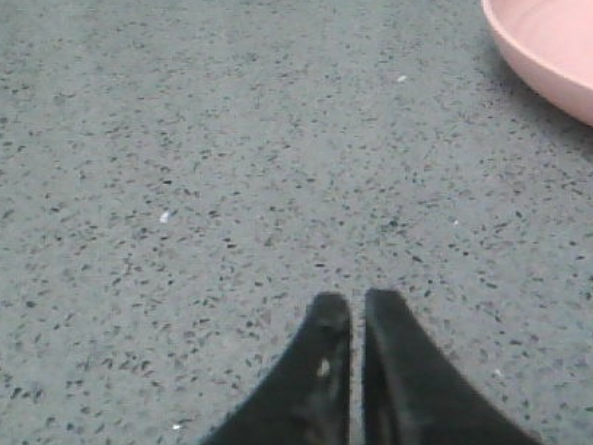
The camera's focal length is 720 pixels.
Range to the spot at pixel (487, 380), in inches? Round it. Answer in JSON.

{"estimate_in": 7}

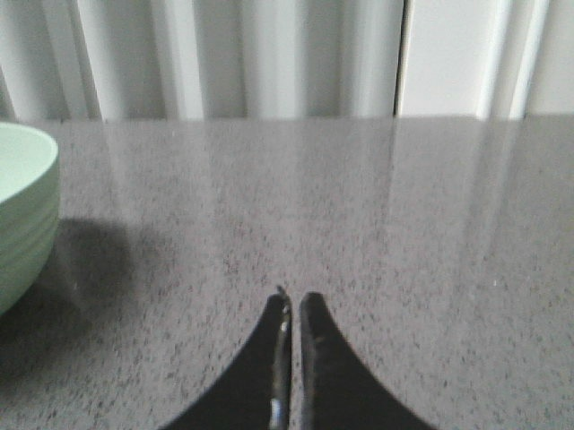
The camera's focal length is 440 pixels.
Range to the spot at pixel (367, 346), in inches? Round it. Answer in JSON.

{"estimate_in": 10}

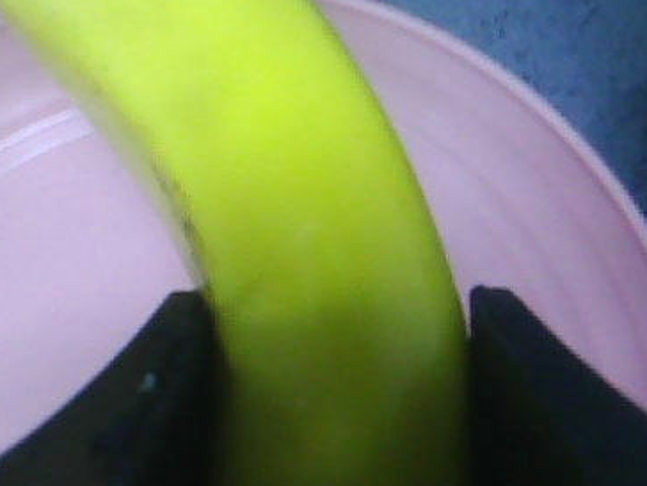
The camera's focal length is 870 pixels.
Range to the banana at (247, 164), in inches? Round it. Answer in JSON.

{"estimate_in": 4}

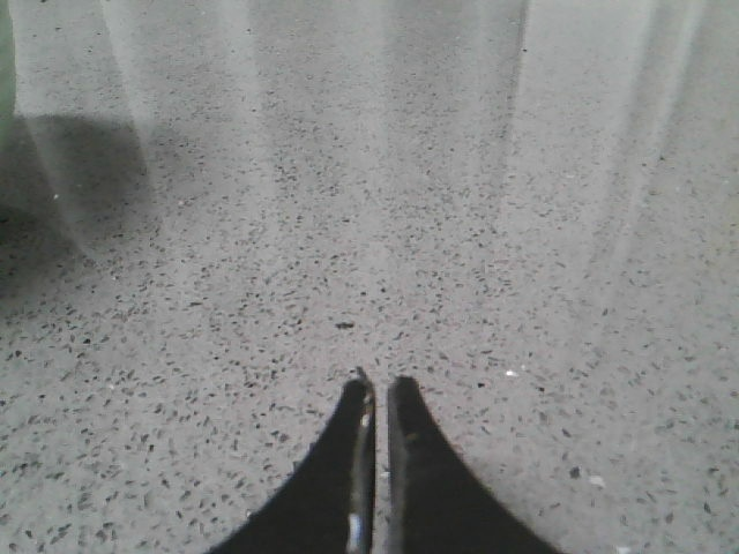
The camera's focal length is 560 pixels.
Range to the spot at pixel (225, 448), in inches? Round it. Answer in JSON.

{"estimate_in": 6}

